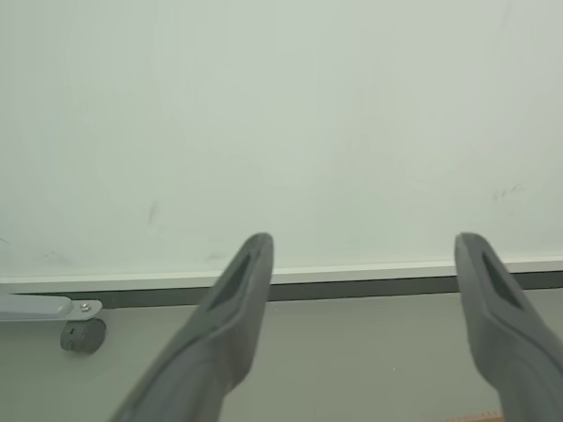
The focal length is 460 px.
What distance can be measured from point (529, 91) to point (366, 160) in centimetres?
25.9

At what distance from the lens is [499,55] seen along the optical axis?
0.60 metres

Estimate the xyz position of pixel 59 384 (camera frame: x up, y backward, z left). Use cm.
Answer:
(-25.7, -71.7, 32.3)

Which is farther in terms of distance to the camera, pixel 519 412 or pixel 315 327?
pixel 315 327

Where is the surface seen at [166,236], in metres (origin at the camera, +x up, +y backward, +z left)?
(-0.042, -0.778, 0.180)

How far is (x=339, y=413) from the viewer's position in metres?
0.62

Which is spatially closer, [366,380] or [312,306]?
[366,380]

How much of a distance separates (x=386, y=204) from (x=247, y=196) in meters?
0.22

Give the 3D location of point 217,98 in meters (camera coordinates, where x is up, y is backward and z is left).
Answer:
(0.156, -0.666, 0.084)

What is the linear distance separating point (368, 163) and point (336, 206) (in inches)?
3.43

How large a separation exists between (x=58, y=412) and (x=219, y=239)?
33.1cm

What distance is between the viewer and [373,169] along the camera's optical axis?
69.6 centimetres

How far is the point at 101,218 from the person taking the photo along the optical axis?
2.528ft

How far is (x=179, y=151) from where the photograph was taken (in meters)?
0.71

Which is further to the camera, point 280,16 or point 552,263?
point 552,263

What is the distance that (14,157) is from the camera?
0.73 m

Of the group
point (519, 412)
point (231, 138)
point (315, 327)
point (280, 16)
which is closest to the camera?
point (519, 412)

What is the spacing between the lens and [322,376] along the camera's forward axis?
26.82 inches

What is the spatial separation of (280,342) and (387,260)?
22.7 centimetres

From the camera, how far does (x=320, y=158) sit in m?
0.69

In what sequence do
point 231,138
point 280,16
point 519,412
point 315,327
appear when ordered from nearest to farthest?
point 519,412
point 280,16
point 231,138
point 315,327

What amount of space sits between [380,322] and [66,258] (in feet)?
1.74

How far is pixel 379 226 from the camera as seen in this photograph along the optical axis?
742 mm
